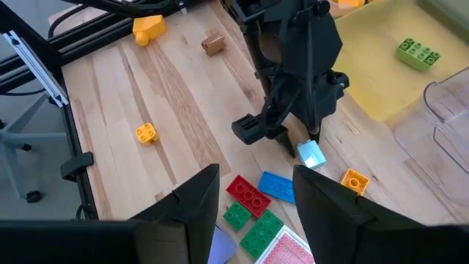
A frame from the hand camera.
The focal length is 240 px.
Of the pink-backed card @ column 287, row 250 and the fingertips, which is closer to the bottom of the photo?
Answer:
The pink-backed card @ column 287, row 250
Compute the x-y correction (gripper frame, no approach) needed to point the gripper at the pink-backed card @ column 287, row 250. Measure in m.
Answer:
0.062 meters to the right / 0.210 meters down
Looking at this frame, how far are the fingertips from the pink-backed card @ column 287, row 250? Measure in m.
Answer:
About 0.266 meters
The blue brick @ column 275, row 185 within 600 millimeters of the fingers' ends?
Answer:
Yes
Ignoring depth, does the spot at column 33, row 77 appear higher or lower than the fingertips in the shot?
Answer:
Higher
